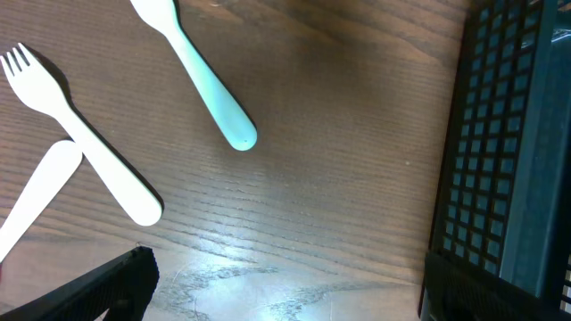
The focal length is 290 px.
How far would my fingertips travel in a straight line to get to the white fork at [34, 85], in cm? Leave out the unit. 22.6
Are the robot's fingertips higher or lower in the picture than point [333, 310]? higher
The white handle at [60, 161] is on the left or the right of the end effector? left
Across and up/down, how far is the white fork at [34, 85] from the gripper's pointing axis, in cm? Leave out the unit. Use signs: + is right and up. [-17.9, 3.1]
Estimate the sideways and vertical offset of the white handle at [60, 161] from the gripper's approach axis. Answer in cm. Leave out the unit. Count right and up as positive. [-16.6, -2.1]
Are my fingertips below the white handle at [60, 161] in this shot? yes
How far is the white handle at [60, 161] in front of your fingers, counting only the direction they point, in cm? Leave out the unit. 11.7
